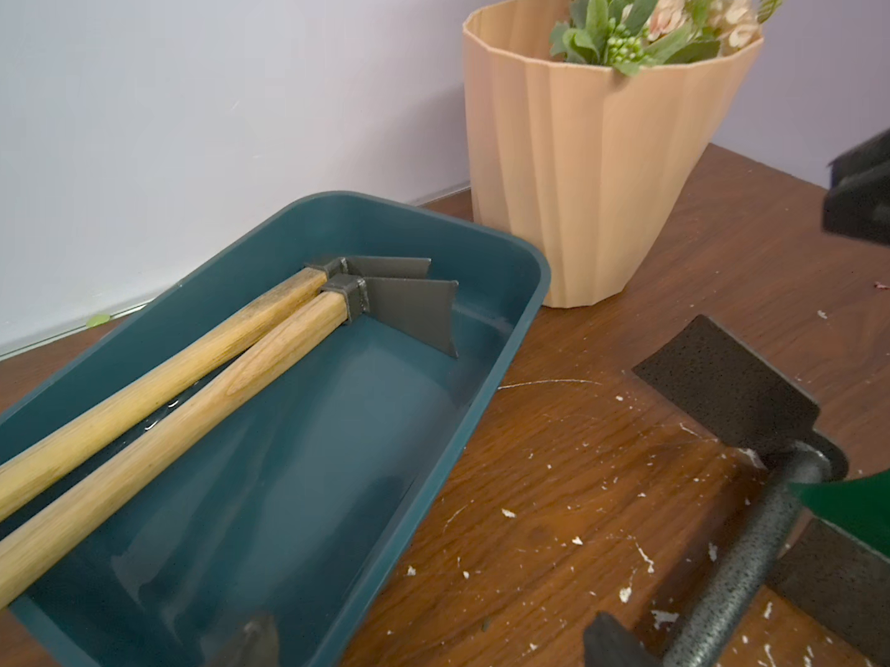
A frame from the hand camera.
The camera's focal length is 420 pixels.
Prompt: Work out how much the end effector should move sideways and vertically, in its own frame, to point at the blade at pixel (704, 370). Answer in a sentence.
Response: The gripper should go 18.6 cm to the right and 3.1 cm down.

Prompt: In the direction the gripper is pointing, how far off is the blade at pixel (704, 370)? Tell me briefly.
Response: About 19.0 cm, forward only.

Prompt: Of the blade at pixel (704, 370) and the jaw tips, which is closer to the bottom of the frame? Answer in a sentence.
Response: The jaw tips are nearer the bottom of the frame than the blade at pixel (704, 370).

